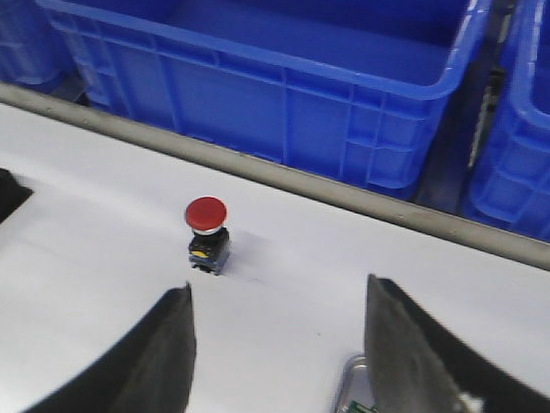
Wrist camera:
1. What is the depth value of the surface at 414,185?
51.6 cm.
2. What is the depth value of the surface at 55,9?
48.1 cm.
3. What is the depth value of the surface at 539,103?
59.4 cm.
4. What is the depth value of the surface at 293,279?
48.5 cm.
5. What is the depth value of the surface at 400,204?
51.0 cm.
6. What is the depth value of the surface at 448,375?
7.5 cm.
